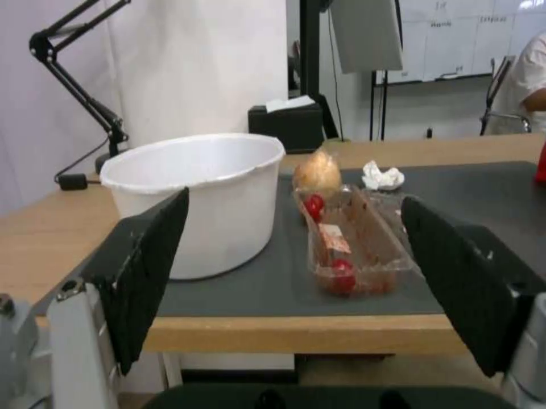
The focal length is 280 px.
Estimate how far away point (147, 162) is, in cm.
42.2
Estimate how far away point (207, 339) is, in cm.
29.0
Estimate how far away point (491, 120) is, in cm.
193.6
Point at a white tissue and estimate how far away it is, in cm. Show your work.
Location: (376, 180)
Endpoints: (363, 175), (404, 175)
Size in pixels = 404 - 363 = 41 px
Real size ~ 7.8 cm
Distance = focal length * real size / size in pixels = 280 * 7.8 / 41 = 53.3 cm
